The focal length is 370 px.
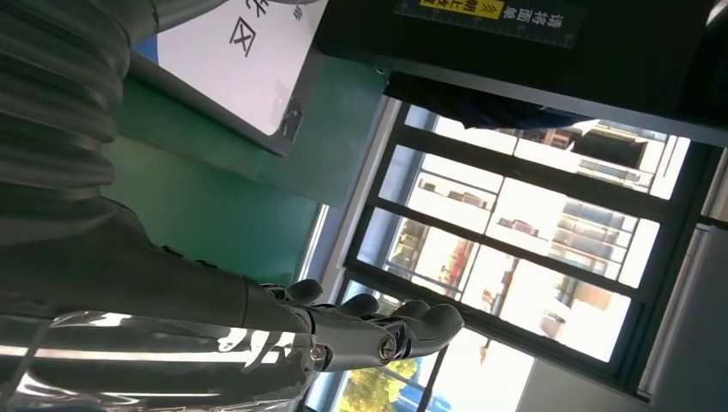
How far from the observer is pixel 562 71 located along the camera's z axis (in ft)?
1.133

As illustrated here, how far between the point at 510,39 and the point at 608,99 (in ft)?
0.355

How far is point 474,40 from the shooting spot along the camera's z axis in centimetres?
37.5

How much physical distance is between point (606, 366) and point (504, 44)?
187.6 centimetres

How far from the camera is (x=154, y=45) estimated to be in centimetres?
26.8

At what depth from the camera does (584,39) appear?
1.119 ft

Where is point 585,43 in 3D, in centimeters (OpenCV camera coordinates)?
(20.7, -15.6, 34.1)

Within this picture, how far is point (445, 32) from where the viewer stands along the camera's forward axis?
0.386 metres

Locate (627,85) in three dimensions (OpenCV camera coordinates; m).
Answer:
(0.236, -0.112, 0.327)

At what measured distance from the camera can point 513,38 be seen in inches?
14.28

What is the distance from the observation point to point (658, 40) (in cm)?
32.2

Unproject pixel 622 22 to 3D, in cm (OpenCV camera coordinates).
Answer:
(23.6, -17.1, 33.2)

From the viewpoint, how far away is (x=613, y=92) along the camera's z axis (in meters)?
0.330

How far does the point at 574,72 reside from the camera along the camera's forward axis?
0.342m
